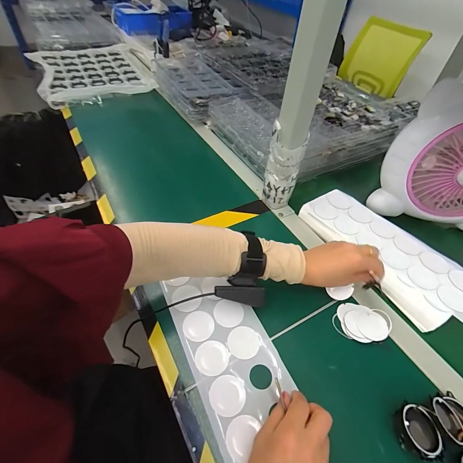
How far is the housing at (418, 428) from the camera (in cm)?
29.8
